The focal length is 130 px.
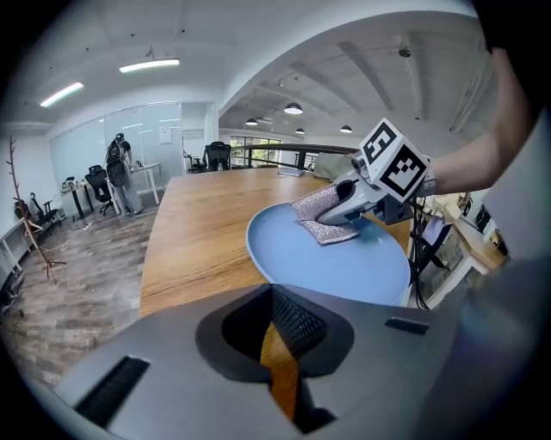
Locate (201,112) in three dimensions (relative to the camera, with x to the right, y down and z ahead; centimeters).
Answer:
(-243.5, -369.7, 329.1)

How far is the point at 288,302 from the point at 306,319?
0.018 metres

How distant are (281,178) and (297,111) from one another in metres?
3.525

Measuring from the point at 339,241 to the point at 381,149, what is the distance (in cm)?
15.3

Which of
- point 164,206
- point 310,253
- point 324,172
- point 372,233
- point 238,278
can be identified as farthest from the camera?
point 324,172

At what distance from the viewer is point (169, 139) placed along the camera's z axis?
2.445m

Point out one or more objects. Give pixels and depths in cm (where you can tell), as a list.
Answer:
- round light-blue plate (344, 263): 16.9 cm
- silvery mesh scrubber (331, 234)

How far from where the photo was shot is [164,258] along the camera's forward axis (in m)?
0.155

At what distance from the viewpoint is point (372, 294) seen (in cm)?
12.9

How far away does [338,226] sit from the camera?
0.708 ft

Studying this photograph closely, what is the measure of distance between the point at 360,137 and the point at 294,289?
6.055m

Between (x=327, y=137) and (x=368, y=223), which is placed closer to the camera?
(x=368, y=223)

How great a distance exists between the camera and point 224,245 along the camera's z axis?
0.194m

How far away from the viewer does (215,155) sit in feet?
7.438

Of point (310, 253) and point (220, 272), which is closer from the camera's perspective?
point (220, 272)

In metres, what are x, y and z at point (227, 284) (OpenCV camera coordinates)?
(-0.053, 0.074, 0.136)

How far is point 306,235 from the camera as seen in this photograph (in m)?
0.222

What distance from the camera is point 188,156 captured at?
4.007 metres
